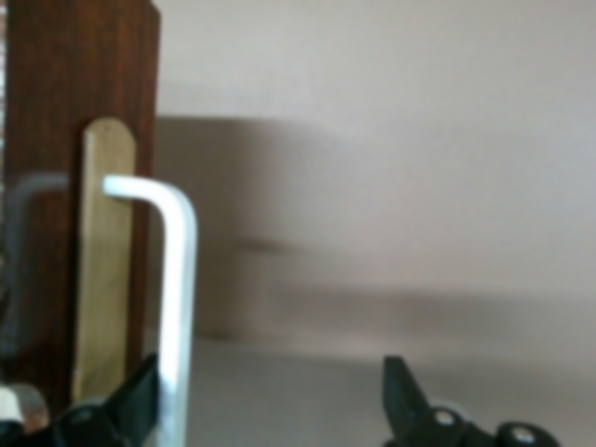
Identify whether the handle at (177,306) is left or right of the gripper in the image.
left

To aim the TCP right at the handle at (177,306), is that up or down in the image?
up

